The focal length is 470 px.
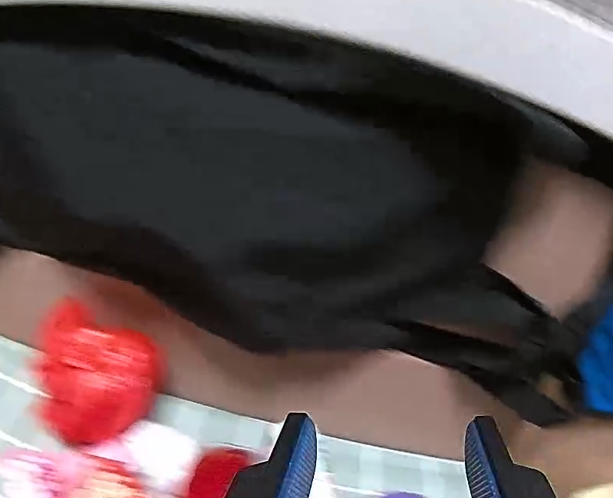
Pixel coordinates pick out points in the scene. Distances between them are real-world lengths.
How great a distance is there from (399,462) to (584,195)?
0.25 metres

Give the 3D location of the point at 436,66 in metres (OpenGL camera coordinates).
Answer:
(0.061, 0.092, -0.216)

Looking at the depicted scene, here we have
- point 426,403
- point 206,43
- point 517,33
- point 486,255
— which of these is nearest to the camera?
point 517,33

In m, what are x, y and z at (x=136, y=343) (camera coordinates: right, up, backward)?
(-0.126, -0.065, -0.325)

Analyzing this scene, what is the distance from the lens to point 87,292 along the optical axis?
1.094 feet

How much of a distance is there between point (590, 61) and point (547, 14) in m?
0.03

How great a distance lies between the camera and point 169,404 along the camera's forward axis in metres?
0.36

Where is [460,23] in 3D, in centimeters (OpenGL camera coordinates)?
(7.0, 11.2, -20.3)

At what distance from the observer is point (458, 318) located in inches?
11.36

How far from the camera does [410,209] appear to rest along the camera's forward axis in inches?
9.76

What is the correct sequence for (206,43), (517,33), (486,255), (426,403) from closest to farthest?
(517,33), (206,43), (486,255), (426,403)

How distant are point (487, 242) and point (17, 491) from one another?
359 mm

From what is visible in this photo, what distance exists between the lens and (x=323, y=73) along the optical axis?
0.760ft

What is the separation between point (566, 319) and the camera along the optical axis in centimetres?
26.7

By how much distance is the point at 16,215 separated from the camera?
301mm

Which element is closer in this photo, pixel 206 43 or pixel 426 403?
pixel 206 43

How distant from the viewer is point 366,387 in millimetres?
331

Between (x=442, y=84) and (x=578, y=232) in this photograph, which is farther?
(x=578, y=232)

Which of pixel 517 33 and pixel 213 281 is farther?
pixel 213 281

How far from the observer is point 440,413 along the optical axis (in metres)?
0.33

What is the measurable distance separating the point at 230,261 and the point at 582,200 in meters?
0.21

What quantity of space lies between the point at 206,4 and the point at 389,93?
0.347ft

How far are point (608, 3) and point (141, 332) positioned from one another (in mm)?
870
